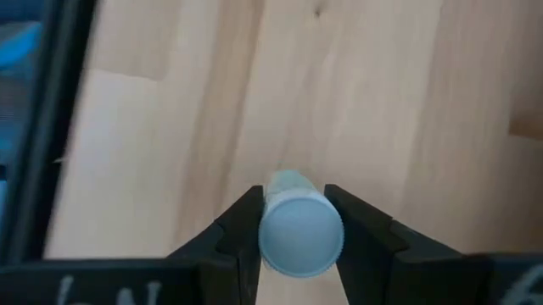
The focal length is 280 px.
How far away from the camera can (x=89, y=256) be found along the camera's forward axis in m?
0.157

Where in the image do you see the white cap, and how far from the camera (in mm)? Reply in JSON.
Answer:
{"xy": [302, 230], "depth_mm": 82}

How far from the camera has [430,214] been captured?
0.145 meters

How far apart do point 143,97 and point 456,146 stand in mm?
172

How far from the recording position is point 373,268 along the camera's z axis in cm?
6.9

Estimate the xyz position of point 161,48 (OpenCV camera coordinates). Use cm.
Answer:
(-6.0, -5.9, 15.5)

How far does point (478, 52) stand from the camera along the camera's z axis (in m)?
0.144

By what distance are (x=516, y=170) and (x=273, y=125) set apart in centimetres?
12.9

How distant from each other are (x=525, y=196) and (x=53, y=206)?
26.0cm

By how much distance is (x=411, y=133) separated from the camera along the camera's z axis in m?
0.145

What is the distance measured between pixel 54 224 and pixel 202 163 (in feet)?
0.313

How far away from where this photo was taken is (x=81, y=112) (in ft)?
0.520

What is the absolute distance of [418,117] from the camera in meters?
0.145

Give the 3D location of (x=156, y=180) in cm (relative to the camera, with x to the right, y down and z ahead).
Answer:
(-6.3, 1.5, 15.5)

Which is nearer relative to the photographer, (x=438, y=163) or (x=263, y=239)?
(x=263, y=239)

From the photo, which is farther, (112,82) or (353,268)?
(112,82)

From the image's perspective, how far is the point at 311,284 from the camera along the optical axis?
0.148 metres
